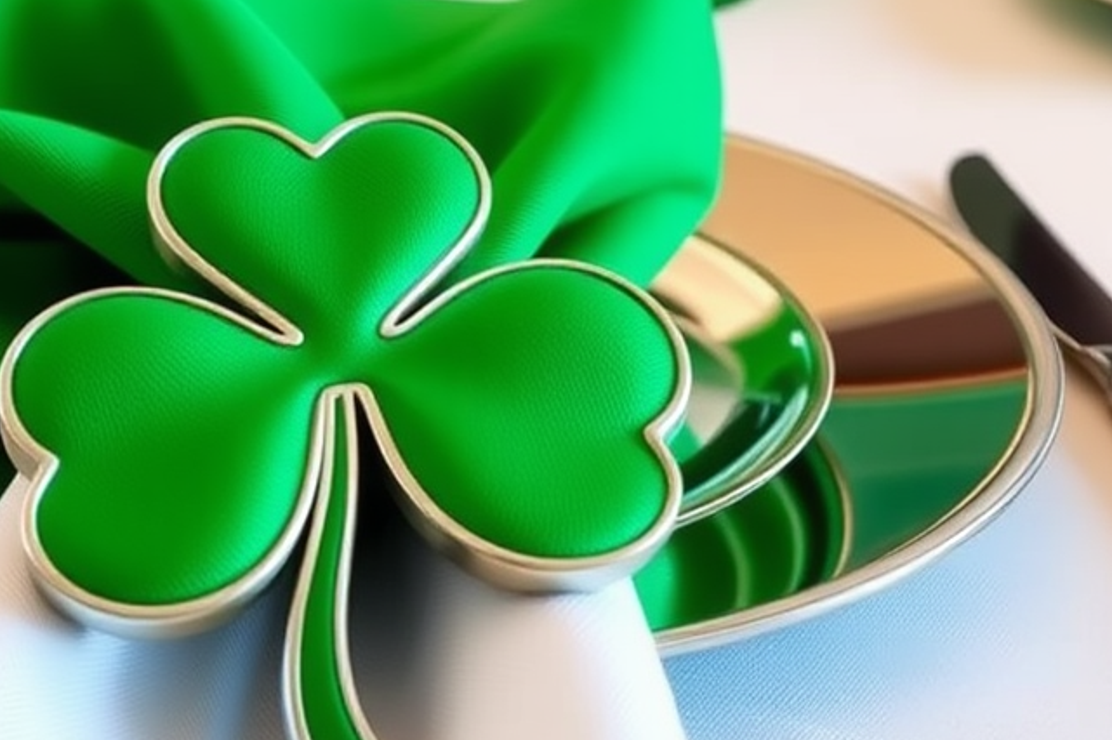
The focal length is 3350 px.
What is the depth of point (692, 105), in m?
0.751
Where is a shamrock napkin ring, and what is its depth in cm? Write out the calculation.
Location: (303, 388)
Opposite edges: (13, 455), (685, 362)
Apparent size = √((685 − 13)² + (455 − 362)²) = 678 px
Physical size ≈ 13.0 cm
Depth = focal length × physical size / apparent size = 3350 × 13.0 / 678 = 64.2 cm
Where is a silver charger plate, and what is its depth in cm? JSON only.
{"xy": [737, 294], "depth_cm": 77.1}
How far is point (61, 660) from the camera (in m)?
0.614
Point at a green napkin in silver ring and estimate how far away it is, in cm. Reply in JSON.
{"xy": [80, 145], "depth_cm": 70.9}
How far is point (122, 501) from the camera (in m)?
0.623
